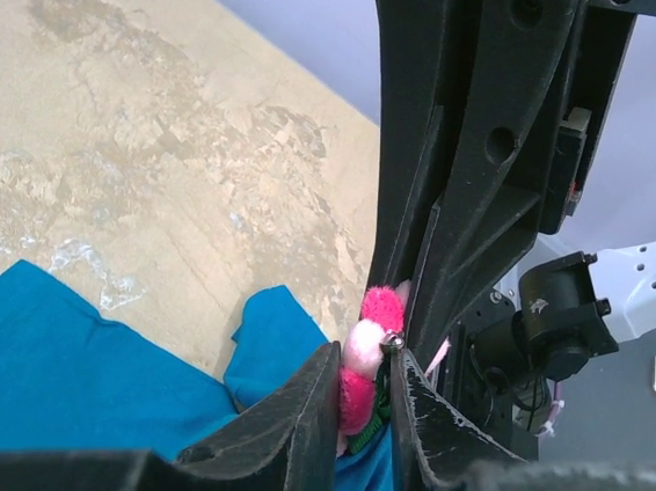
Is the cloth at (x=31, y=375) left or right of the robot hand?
left
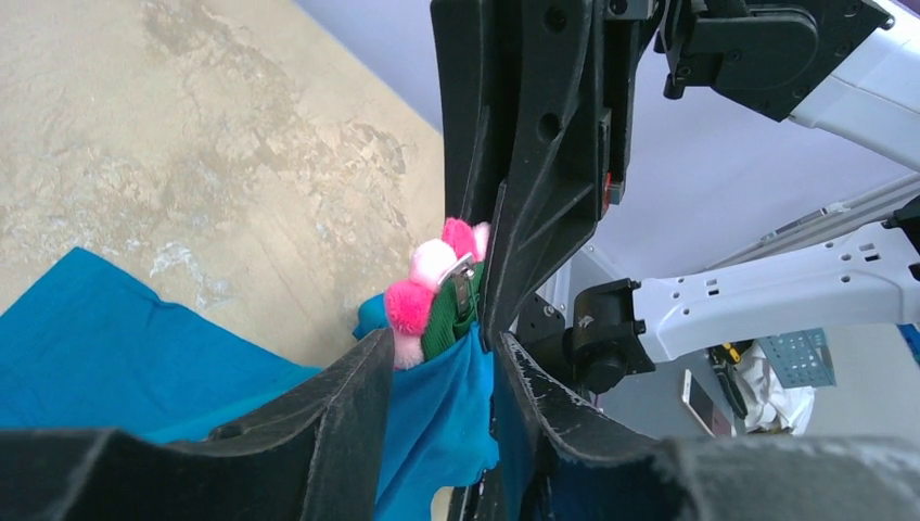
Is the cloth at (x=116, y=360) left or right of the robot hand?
left
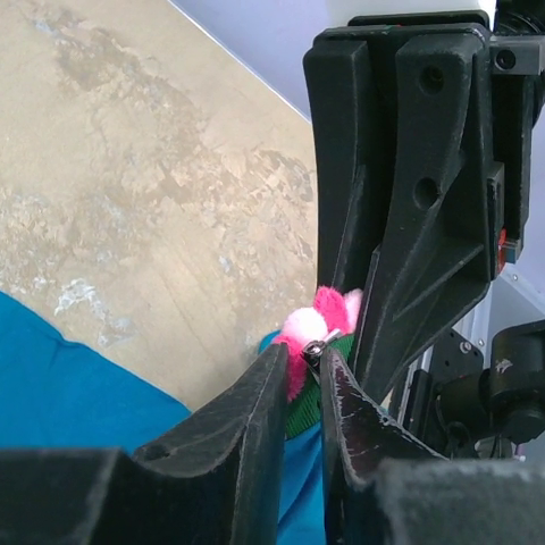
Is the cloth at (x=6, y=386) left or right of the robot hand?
left
